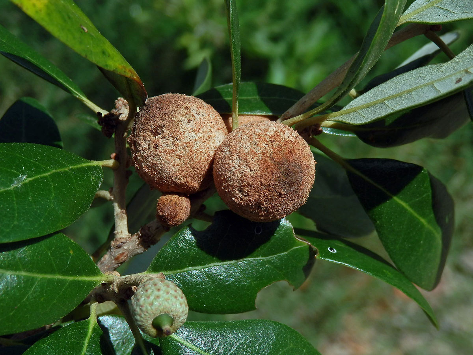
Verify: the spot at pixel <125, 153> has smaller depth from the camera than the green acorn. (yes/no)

No

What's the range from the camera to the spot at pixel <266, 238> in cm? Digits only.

16.8

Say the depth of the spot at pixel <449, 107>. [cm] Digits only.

17.8

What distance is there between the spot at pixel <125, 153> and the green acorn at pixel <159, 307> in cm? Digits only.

4.8

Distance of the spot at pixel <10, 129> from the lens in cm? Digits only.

20.1

